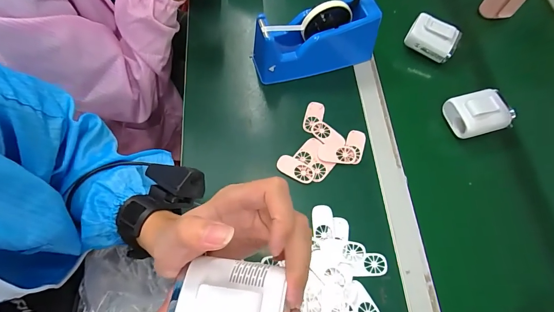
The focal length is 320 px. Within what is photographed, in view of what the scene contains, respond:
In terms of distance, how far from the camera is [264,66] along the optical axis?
0.515m

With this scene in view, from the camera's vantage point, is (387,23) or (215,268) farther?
(387,23)

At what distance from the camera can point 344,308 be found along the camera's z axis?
38.6cm

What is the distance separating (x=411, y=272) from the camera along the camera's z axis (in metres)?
0.425

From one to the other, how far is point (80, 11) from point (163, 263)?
0.492 metres

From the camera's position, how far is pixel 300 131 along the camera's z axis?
50.9cm

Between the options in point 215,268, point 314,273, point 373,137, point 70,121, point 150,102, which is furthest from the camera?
point 150,102

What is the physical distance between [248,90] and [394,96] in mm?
300

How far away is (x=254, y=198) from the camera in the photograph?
216mm

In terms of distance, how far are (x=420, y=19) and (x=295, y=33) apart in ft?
0.762

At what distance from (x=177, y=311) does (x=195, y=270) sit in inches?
1.16

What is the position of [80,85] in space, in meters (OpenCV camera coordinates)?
(-0.315, -0.113, 0.508)

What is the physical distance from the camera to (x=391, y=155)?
1.612ft

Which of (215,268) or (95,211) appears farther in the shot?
(95,211)

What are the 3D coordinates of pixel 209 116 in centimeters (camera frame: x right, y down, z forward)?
(-10.9, -6.5, 51.3)

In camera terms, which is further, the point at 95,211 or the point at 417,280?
the point at 417,280

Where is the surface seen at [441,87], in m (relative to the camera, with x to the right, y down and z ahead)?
(0.308, -0.128, 0.594)

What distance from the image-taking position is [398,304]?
0.412 meters

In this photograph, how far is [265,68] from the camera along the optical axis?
1.699ft

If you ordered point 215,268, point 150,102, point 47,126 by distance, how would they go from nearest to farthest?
point 215,268
point 47,126
point 150,102

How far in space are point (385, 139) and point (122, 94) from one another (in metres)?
0.445

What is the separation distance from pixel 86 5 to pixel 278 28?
32.0 centimetres

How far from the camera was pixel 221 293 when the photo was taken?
0.702ft
